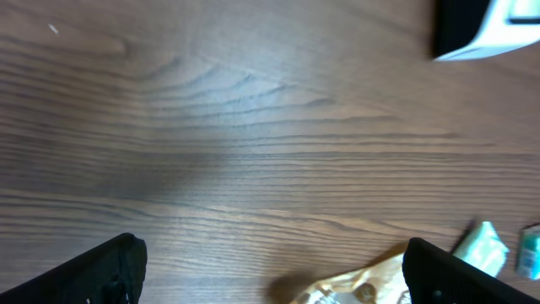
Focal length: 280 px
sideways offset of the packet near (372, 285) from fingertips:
114 mm right
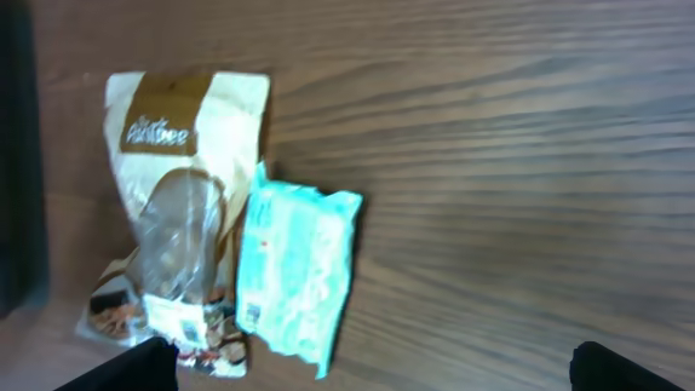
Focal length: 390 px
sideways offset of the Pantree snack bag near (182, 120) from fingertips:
140 mm left
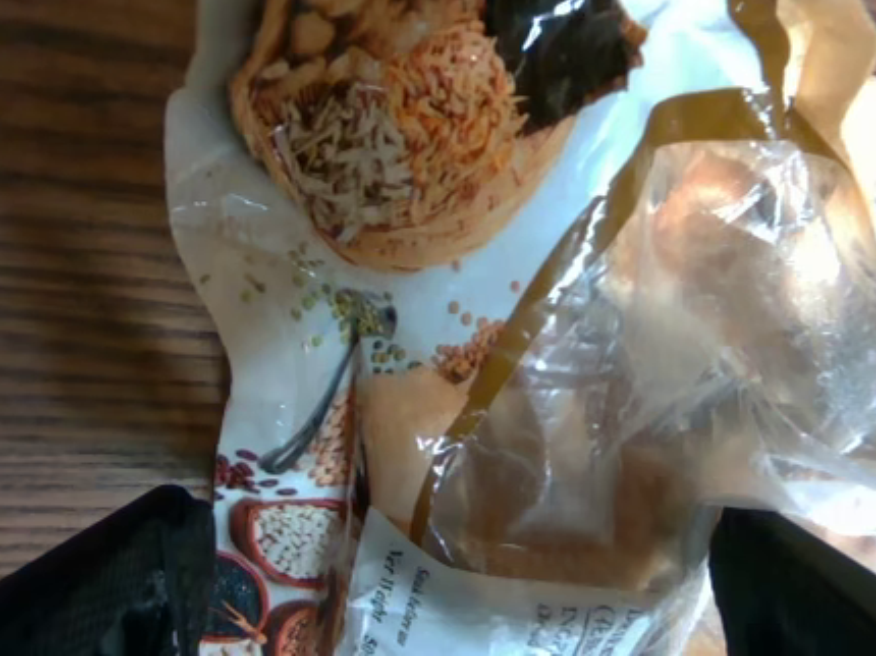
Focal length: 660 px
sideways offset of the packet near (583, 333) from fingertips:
19 mm right
